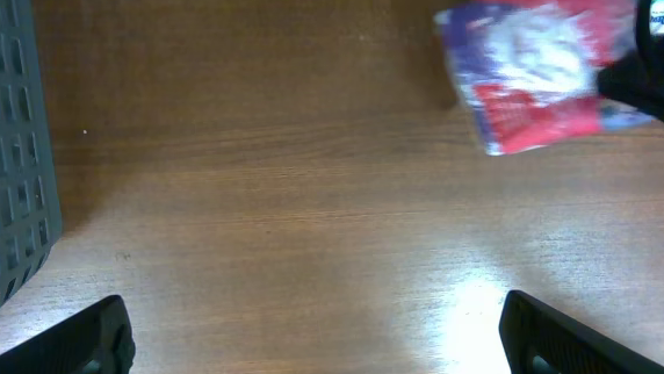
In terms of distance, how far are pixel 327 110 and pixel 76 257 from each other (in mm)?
293

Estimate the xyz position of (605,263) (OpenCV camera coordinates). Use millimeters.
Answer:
(320, 89, 450)

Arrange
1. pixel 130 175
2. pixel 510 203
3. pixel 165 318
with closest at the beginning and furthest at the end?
pixel 130 175 < pixel 165 318 < pixel 510 203

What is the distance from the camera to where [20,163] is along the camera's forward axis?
291 millimetres

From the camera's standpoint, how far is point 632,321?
472mm

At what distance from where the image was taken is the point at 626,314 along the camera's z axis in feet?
1.538

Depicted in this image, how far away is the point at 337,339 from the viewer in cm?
42.5

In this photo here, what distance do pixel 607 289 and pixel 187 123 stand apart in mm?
512

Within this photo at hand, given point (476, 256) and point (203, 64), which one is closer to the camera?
point (203, 64)

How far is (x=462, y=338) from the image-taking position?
0.445 metres

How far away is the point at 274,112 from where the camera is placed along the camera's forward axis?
36.7 centimetres

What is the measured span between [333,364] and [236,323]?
0.121 metres

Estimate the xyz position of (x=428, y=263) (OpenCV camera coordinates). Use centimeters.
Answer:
(10.6, 8.4, 42.1)

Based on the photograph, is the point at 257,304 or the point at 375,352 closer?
the point at 257,304

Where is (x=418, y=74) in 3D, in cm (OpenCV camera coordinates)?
(8.6, -11.2, 37.9)

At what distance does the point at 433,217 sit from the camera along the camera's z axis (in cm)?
41.1

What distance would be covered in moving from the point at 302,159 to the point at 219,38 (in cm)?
13.8

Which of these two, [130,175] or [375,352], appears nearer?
[130,175]

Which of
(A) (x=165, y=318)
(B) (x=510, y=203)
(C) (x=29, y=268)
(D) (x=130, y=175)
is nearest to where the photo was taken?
(C) (x=29, y=268)

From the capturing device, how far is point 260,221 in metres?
0.386

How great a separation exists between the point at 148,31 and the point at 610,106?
39.4 cm

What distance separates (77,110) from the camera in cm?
34.2

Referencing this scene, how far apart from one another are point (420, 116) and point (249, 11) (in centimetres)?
19.6
